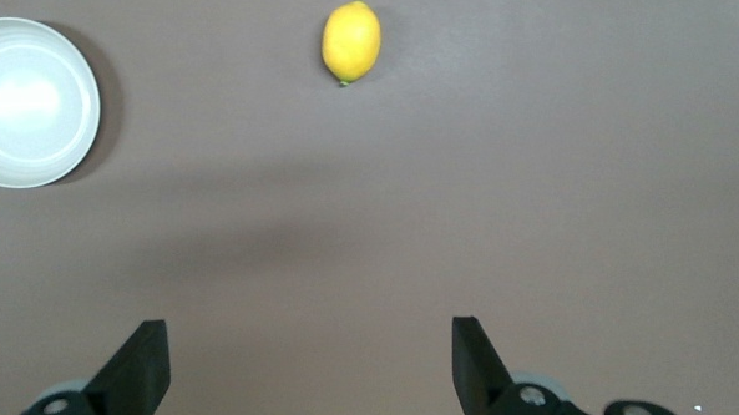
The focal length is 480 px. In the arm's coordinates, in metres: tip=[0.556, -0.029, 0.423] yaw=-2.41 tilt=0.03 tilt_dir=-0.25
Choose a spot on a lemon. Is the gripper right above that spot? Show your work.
Lemon: pixel (353, 31)
Spot straight below the gripper: (337, 166)
Error right in the picture ~ 0.022 m
Error up in the picture ~ 0.153 m
Picture right, in the arm's axes = (cos(yaw), sin(yaw)) = (cos(-2.41), sin(-2.41)) = (-0.744, -0.668)
Picture up, in the arm's axes = (-sin(yaw), cos(yaw)) = (0.668, -0.744)
Move = error right * picture right + error up * picture up = 0.022 * (-0.744, -0.668) + 0.153 * (0.668, -0.744) = (0.086, -0.129) m
Target = tip + move = (0.556, -0.029) + (0.086, -0.129) = (0.642, -0.158) m
Distance to move = sqrt(0.086**2 + (-0.129)**2) = 0.155 m
Lined up (within 0.02 m)? 0.155 >= 0.02, so no
